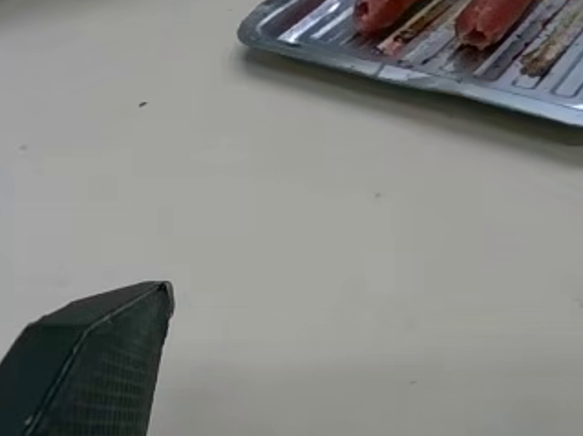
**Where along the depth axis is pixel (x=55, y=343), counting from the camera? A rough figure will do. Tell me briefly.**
7 cm.

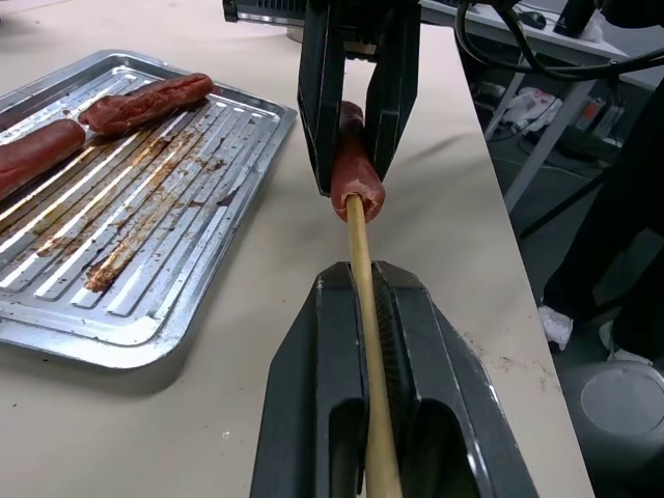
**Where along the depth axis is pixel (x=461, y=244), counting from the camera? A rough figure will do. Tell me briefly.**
22 cm.

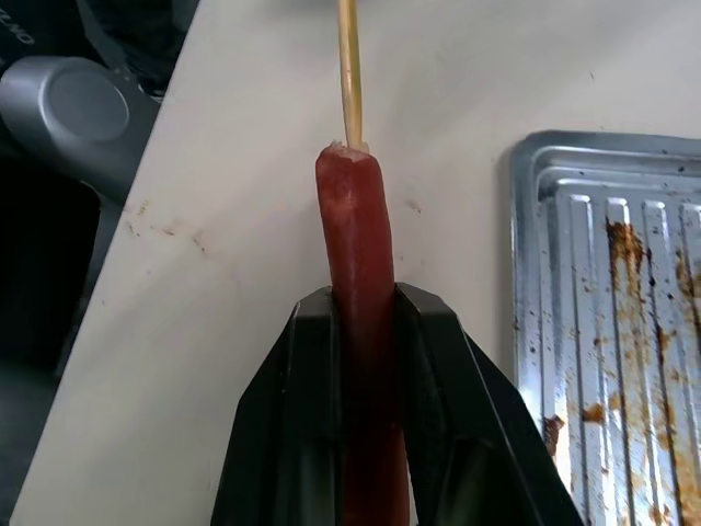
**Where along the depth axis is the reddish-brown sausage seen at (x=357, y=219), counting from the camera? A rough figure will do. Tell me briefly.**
9 cm.

